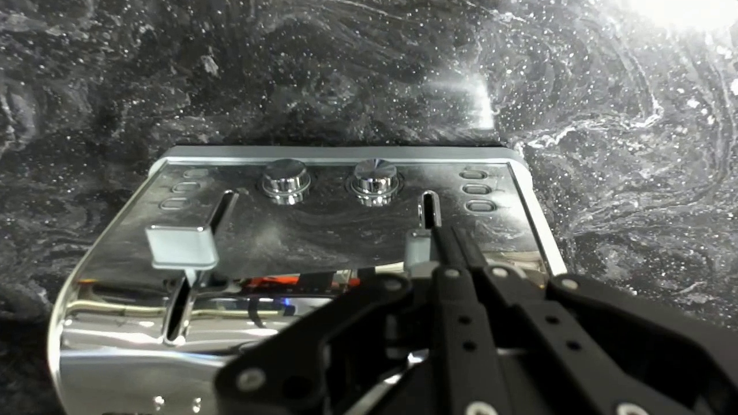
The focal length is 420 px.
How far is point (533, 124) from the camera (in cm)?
30.1
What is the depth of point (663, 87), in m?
0.282
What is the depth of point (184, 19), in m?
0.265
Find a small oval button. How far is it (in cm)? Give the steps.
Location: (480, 206)
Opposite edges: (466, 206), (496, 206)
Size in pixels = 496 - 466 = 30 px
True size ≈ 1.8 cm
Depth = focal length · true size / size in pixels = 420 · 1.8 / 30 = 25.2 cm
